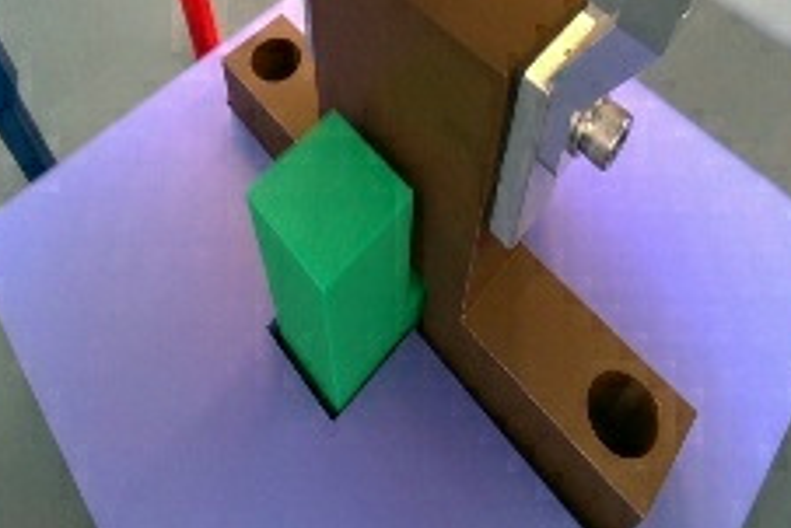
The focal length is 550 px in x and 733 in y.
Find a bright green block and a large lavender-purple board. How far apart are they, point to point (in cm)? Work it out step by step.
Bright green block: at (330, 218), depth ~ 13.1 cm
Large lavender-purple board: at (243, 522), depth ~ 15.2 cm
Gap in the image plane ~ 6.9 cm
Depth gap = 15.2 - 13.1 = 2.1 cm
Distance = sqrt(gap in the image plane**2 + depth gap**2) = sqrt(6.9**2 + 2.1**2) = 7.2 cm
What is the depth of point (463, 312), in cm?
16.2
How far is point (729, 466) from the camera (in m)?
0.160
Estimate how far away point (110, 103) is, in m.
0.299
